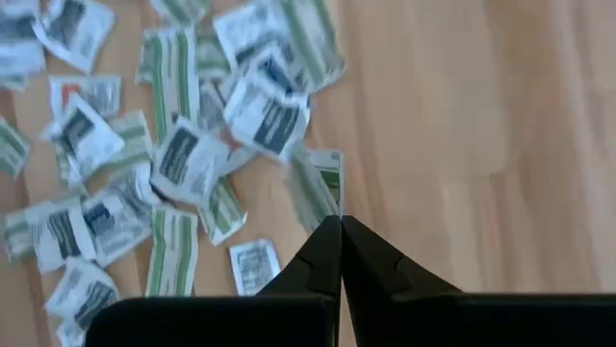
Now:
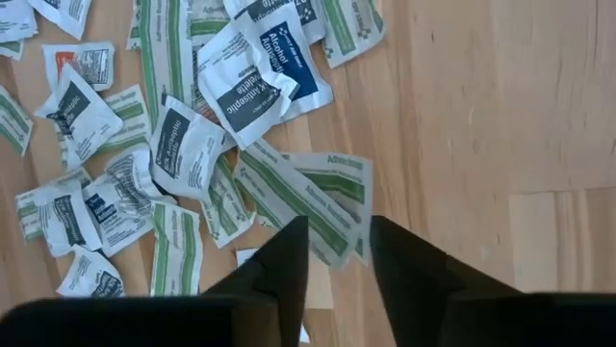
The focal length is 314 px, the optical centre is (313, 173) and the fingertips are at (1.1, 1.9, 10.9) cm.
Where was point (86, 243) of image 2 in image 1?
[81, 254]
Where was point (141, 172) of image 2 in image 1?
[143, 183]
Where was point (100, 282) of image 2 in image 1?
[91, 293]
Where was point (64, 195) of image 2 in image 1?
[61, 210]
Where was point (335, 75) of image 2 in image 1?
[312, 102]
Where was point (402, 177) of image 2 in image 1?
[365, 177]
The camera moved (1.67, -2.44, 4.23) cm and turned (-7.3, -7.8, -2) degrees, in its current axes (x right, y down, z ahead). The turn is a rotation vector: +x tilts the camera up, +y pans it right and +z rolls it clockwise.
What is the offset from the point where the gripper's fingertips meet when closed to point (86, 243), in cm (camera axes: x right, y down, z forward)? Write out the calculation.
Match in image 1: (81, 254)
Lens distortion: small
With the camera's turn undone = (81, 254) rotated by (7.3, 7.8, 2) degrees = (144, 201)
Parallax in x = 144 - 86 = 58 px
Pixels from centre = 144 - 313 = -169 px
Depth = (focal length * move right - pixels from centre * move ahead) / parallax = (314 * 1.67 - (-169) * 4.23) / 58 = (524.38 - (-714.87)) / 58 = 1239.25 / 58 = 21.4 cm
Right of the camera: about -15.7 cm
Down from the camera: about 4.8 cm
From the fingertips = (right, down, depth) - fingertips = (-15.7, 4.8, 21.4) - (1.1, 1.9, 10.9) = (-16.8, 2.9, 10.5) cm
If I closed now, would that point be between the fingertips? no
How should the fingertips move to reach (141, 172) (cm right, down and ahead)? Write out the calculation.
Match in image 1: (143, 183)
Lens distortion: small
With the camera's turn undone = (143, 183) rotated by (7.3, 7.8, 2) degrees = (195, 139)
Parallax in x = 195 - 141 = 54 px
Pixels from centre = 195 - 313 = -118 px
Depth = (focal length * move right - pixels from centre * move ahead) / parallax = (314 * 1.67 - (-118) * 4.23) / 54 = (524.38 - (-499.14)) / 54 = 1023.52 / 54 = 19.0 cm
Right of the camera = (x - centre x) * depth / focal length = (141 - 313) * 19.0 / 314 = -10.4 cm
Down from the camera = (y - centre y) * depth / focal length = (172 - 173) * 19.0 / 314 = -0.1 cm
From the fingertips = (right, down, depth) - fingertips = (-10.4, -0.1, 19.0) - (1.1, 1.9, 10.9) = (-11.5, -2.0, 8.1) cm
If I closed now, would that point be between the fingertips? no
